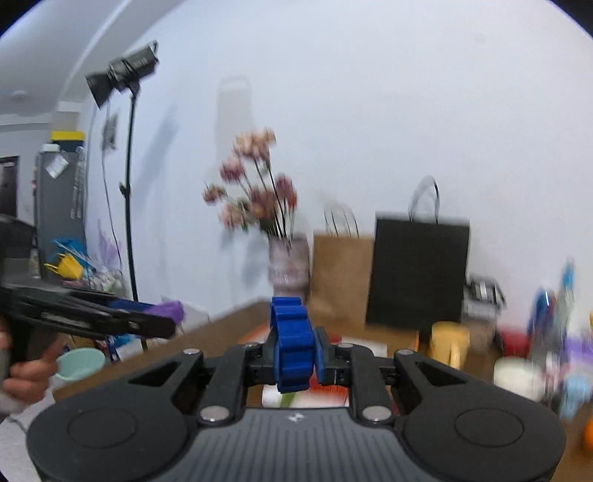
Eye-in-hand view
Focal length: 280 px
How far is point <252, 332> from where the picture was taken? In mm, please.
Approximately 740 millimeters
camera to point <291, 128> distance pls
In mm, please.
Approximately 856 millimeters
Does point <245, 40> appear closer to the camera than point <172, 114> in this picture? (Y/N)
Y
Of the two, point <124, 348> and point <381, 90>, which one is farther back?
Point <124, 348>
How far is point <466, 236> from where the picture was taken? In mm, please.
Approximately 557 millimeters
